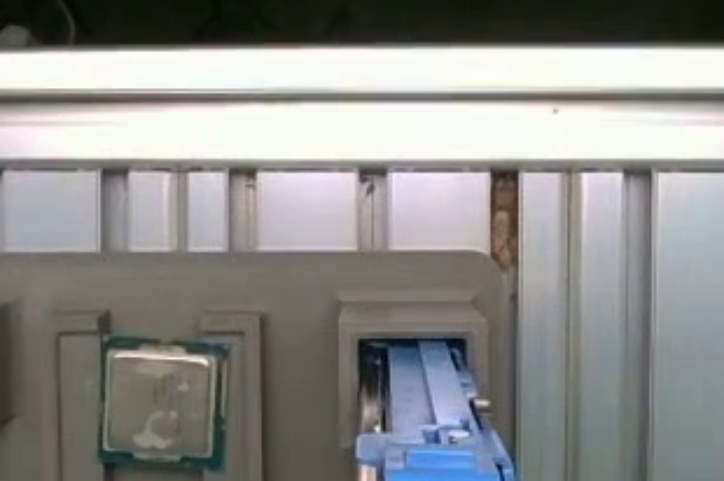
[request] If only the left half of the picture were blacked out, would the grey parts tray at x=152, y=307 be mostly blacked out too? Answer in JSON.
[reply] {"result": "yes"}
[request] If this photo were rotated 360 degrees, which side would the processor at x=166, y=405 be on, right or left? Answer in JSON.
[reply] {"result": "left"}
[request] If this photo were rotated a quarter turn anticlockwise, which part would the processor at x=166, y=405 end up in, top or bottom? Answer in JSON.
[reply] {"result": "bottom"}
